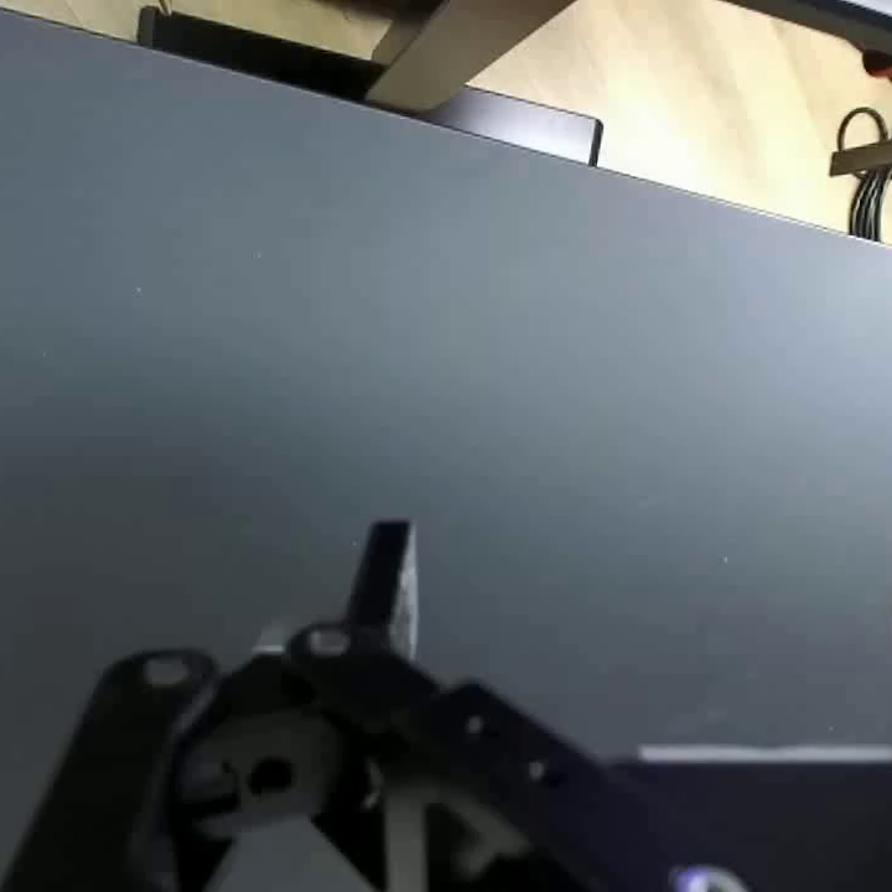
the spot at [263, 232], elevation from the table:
0.0cm
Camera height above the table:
50.2cm
